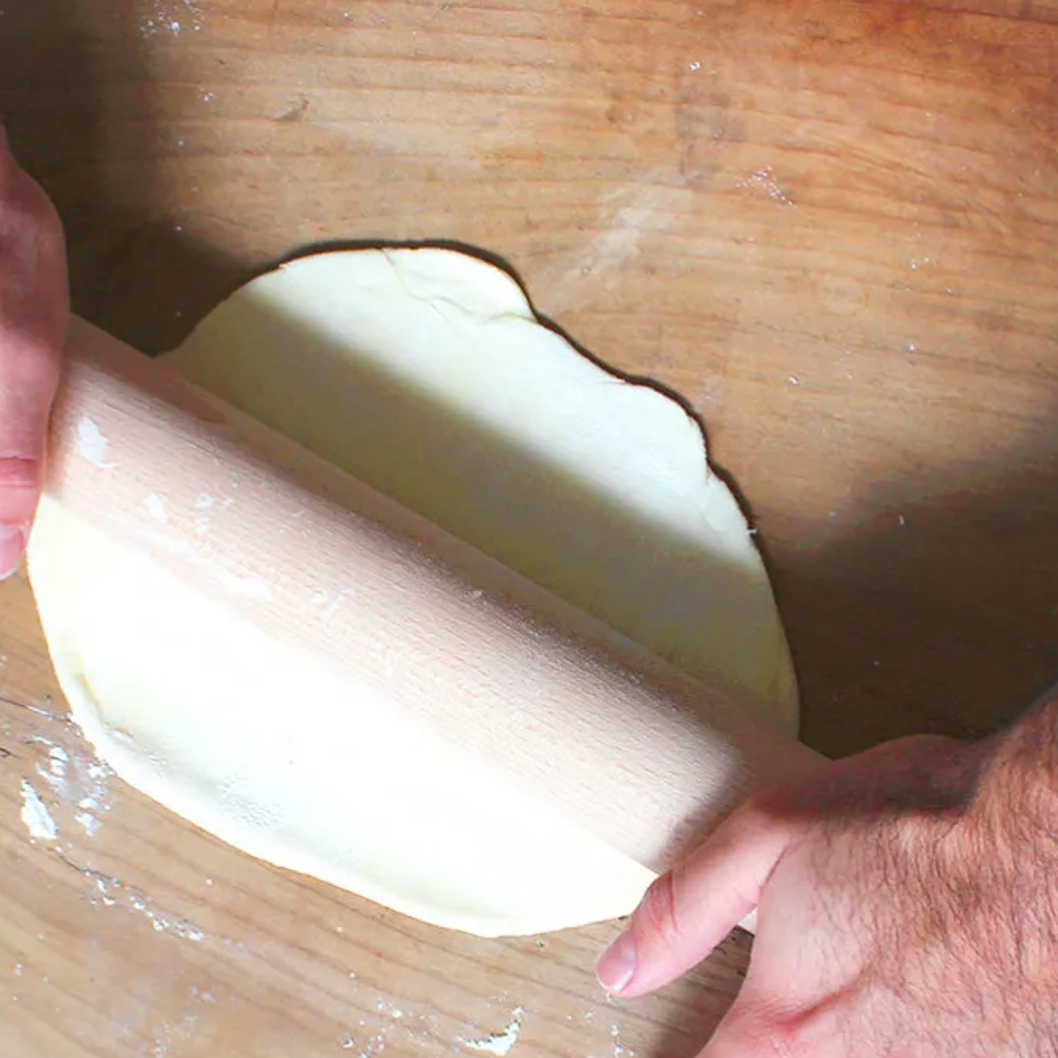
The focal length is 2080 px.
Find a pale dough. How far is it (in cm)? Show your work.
Pixel: (469, 470)
Opposite edges: (209, 828), (602, 369)
Apparent size = √((602 − 209)² + (828 − 369)²) = 604 px
Real size ≈ 18.5 cm
Depth = focal length × real size / apparent size = 2080 × 18.5 / 604 = 63.7 cm
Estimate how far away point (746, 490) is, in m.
0.649
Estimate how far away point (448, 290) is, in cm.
65.2
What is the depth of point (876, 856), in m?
0.542
